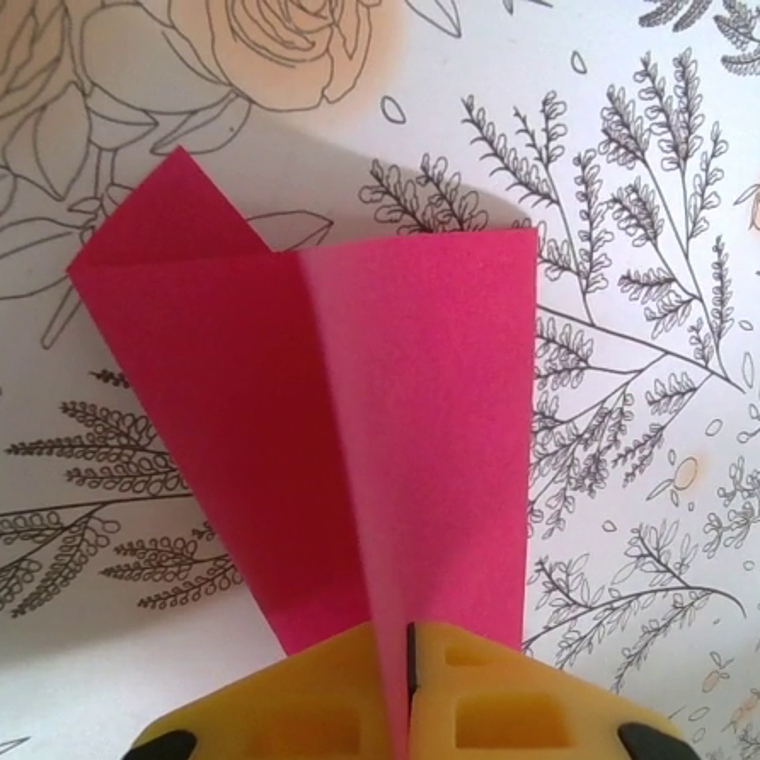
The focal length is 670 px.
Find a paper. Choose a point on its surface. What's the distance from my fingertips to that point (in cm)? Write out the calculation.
Where the fingertips would meet: pixel (407, 653), depth ≈ 9.4 cm
Paper: pixel (307, 382), depth ≈ 9.3 cm
Forward = object depth - fingertip depth = 9.3 - 9.4 = -0.1 cm
Right of the fingertips ≈ -1.4 cm
Down from the fingertips ≈ -3.8 cm
Total distance = sqrt(forward^2 + right^2 + down^2) = sqrt((-0.1)^2 + (-1.4)^2 + (-3.8)^2) = 4.1 cm
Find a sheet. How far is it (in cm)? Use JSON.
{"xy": [716, 162], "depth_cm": 13.8}
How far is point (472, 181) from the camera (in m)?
0.106
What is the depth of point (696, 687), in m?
0.209
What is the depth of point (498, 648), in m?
0.080
